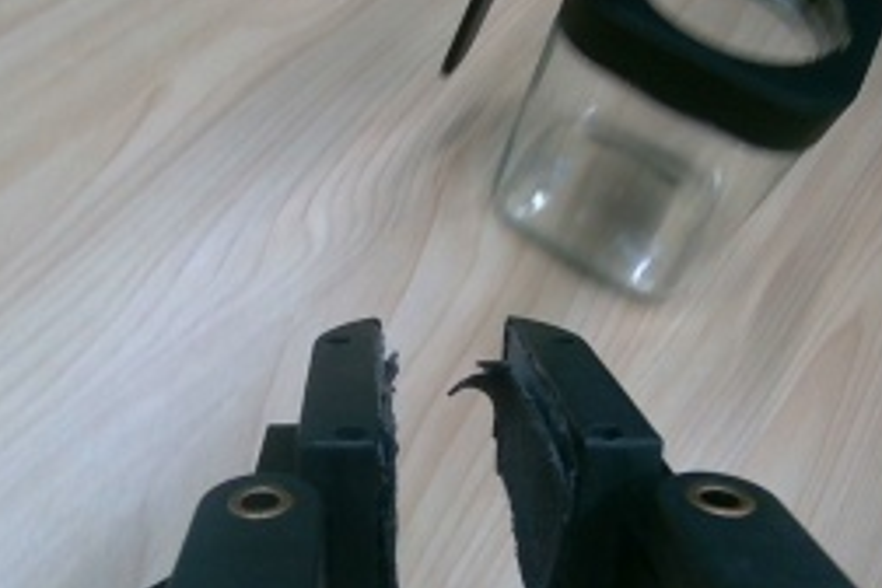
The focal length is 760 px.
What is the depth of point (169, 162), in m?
0.243
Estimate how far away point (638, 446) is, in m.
0.081
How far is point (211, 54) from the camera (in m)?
0.269
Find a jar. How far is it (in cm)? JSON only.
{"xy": [701, 71], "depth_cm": 17.6}
